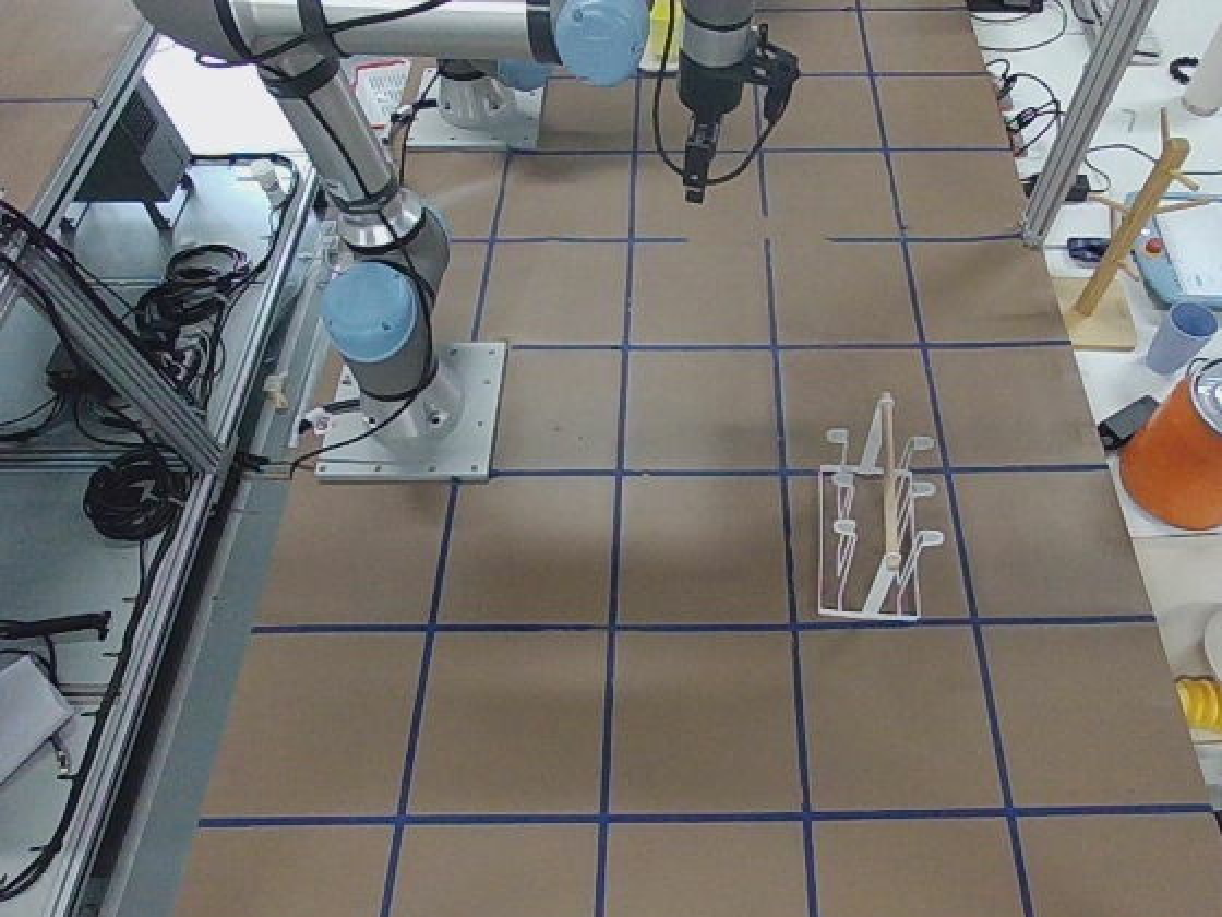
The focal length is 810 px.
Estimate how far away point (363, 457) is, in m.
1.18
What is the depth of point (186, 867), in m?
0.92
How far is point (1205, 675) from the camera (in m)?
1.06
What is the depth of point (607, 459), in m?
1.19
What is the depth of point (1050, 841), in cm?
92.8
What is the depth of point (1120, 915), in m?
0.89
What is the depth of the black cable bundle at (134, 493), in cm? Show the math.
Edge pixels: (113, 535), (155, 451)
Physical span ≈ 21.9 cm
Apparent span = sqrt((155 - 113)^2 + (535 - 451)^2) = 94 px
Depth = focal length * physical span / apparent span = 810 * 21.9 / 94 = 188.7 cm
